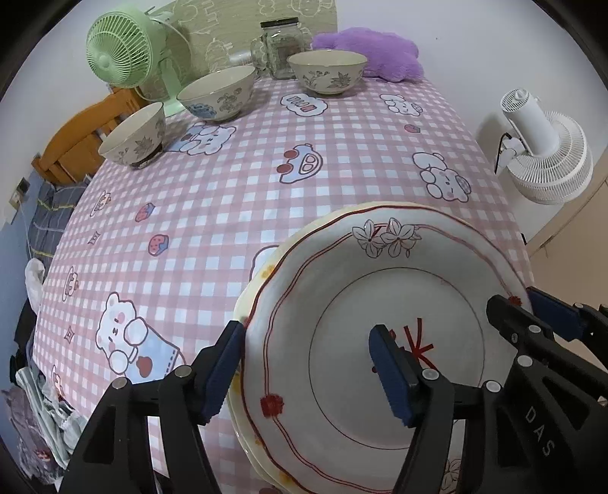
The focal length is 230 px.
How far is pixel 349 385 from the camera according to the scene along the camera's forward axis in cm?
11.8

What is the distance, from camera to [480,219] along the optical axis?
185 millimetres

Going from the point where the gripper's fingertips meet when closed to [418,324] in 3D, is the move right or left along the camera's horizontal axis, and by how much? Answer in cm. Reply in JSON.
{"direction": "right", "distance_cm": 7.0}

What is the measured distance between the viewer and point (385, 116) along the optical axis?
26.8 cm

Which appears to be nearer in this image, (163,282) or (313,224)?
(313,224)

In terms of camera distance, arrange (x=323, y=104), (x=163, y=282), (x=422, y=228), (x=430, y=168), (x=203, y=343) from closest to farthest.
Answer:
(x=422, y=228) < (x=203, y=343) < (x=163, y=282) < (x=430, y=168) < (x=323, y=104)

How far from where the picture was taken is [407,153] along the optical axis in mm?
230

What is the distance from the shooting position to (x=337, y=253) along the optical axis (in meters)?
0.132

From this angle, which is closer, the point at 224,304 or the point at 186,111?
the point at 224,304

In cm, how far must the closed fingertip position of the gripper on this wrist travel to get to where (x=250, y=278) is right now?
7.2

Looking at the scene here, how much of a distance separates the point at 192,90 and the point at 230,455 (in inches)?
18.11

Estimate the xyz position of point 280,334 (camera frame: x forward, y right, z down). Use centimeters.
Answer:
(11.6, -1.3, 3.5)

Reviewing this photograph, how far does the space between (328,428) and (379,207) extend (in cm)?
13.0

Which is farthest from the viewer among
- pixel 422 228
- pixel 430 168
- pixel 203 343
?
pixel 430 168

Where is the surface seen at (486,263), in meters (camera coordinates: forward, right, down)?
(0.116, 0.114, -0.001)

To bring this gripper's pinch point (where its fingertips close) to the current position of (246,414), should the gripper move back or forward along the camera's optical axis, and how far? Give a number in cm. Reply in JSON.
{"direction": "back", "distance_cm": 3.7}

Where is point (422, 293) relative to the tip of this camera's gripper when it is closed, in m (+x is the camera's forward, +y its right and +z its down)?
(0.005, 0.074, -0.017)

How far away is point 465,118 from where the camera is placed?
44.1 centimetres

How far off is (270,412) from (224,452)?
0.274 ft

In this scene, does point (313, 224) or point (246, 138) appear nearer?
point (313, 224)

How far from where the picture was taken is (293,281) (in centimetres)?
12.4

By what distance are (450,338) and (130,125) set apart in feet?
1.637

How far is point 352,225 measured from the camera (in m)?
0.132

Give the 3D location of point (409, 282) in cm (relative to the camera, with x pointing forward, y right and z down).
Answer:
(13.8, 6.5, 1.1)

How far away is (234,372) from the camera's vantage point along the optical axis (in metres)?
0.094

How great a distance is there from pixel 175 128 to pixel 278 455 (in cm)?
46.8

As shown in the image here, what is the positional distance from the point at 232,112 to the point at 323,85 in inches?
5.43
